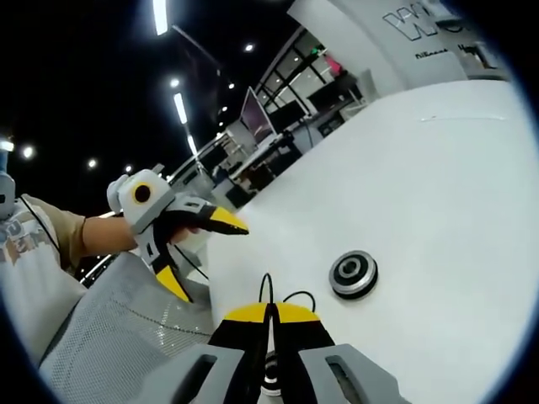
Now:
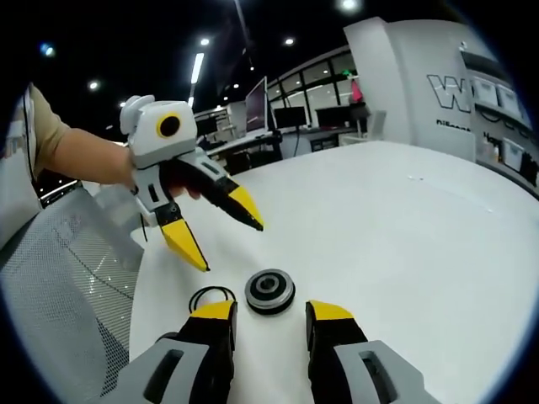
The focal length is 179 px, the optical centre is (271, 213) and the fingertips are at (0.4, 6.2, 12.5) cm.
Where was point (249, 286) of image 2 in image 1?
[332, 275]
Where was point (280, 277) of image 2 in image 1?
[360, 257]
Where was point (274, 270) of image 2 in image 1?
[353, 252]
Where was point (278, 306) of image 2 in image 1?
[364, 287]
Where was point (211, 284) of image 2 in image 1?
[292, 292]
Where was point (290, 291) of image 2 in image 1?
[373, 269]
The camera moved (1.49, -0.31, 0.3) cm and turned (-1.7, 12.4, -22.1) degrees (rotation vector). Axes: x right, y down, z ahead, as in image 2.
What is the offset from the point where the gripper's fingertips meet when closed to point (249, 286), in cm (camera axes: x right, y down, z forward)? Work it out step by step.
In image 1: (332, 275)
Lens distortion: too large to triangulate
Estimated depth ≈ 14.3 cm
Right of the camera ≈ -1.9 cm
Down from the camera ≈ 6.3 cm
Offset = (right, down, depth) − fingertips = (-1.9, 6.3, 14.3) − (0.4, 6.2, 12.5) = (-2.3, 0.1, 1.8) cm
Would closing now pinch that exact spot? no
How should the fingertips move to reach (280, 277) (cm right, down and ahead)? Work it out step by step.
In image 1: (360, 257)
Lens distortion: too large to triangulate
Estimated depth ≈ 14.5 cm
Right of the camera ≈ 0.7 cm
Down from the camera ≈ 5.4 cm
Offset = (right, down, depth) − fingertips = (0.7, 5.4, 14.5) − (0.4, 6.2, 12.5) = (0.3, -0.8, 2.0) cm
Would closing now pinch that exact spot? no
